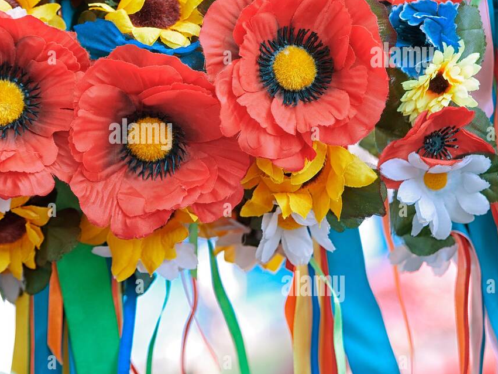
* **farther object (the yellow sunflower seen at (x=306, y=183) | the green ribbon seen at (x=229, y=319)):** The green ribbon.
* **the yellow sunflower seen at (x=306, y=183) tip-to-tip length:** 65 millimetres.
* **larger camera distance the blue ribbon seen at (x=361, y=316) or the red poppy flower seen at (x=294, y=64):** The blue ribbon.
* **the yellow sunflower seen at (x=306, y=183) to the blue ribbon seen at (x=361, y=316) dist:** 129 millimetres.
